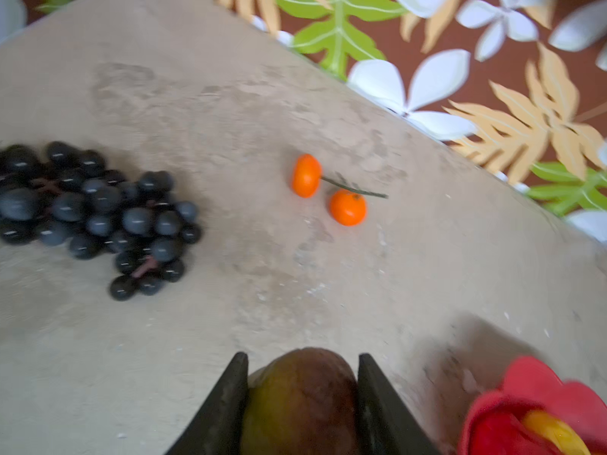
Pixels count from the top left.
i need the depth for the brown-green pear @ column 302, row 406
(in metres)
0.074 m
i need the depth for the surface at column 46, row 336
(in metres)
0.177 m
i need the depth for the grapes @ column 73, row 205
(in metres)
0.166 m
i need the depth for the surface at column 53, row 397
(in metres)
0.167 m
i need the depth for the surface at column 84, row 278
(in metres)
0.195 m
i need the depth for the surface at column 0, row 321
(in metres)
0.171 m
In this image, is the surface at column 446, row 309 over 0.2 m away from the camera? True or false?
true
